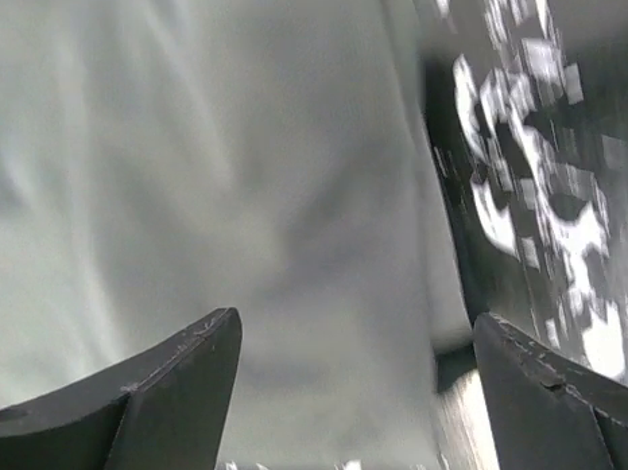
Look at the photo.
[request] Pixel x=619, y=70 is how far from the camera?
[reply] roughly 207 millimetres
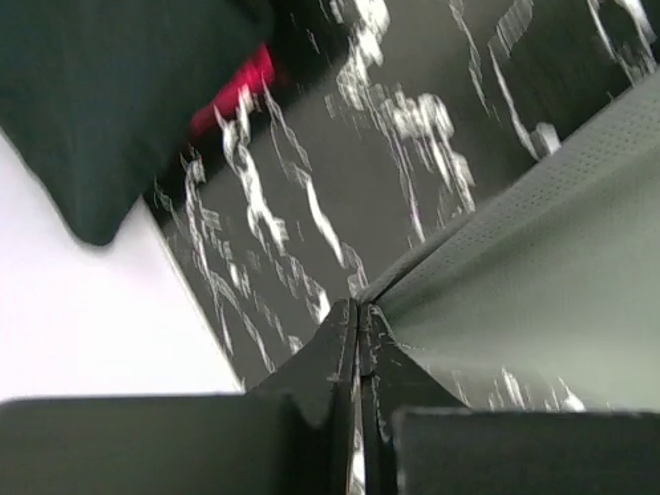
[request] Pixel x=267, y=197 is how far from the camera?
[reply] roughly 352 millimetres
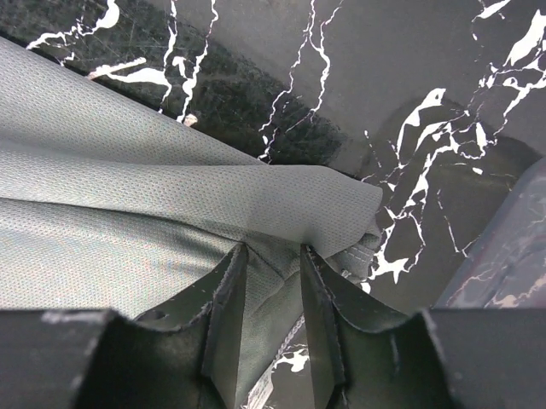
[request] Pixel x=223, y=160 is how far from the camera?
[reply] roughly 138 millimetres
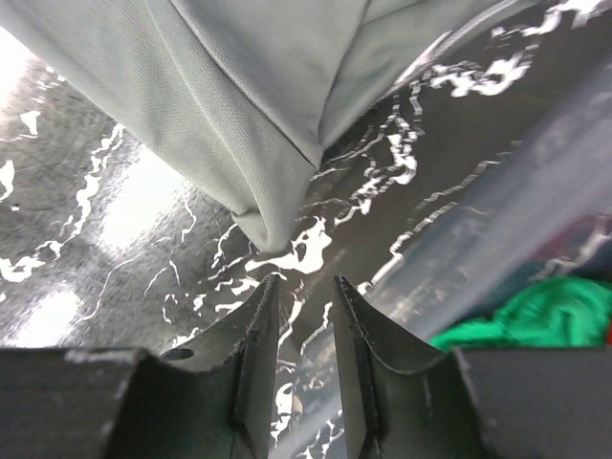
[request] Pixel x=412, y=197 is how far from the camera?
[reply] roughly 233 millimetres
